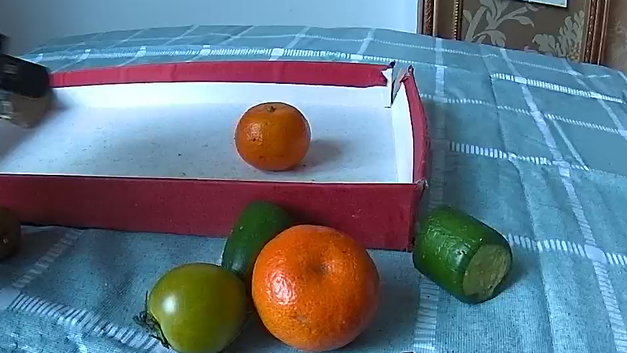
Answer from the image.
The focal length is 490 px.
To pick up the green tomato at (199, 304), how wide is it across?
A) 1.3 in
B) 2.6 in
A
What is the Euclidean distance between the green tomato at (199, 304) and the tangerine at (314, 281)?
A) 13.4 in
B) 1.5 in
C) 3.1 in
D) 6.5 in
B
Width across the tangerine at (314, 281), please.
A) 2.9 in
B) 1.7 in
B
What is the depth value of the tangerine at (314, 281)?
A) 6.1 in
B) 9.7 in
A
